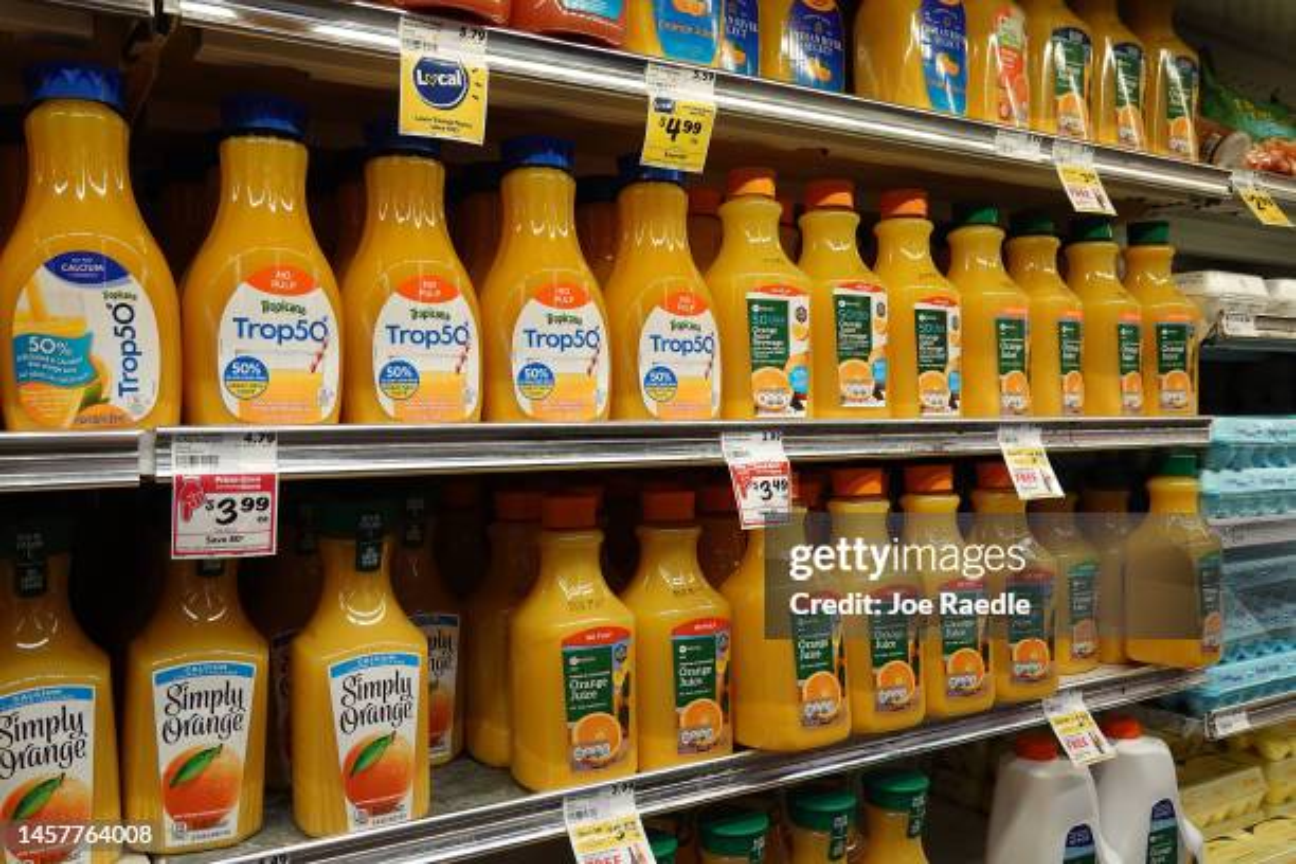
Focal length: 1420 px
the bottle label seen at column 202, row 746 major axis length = 5 inches
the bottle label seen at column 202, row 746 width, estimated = 3 inches
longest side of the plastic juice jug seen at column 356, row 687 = 10 inches
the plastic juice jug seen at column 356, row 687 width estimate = 4 inches
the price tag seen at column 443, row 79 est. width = 3 inches
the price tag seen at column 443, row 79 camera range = 43 inches
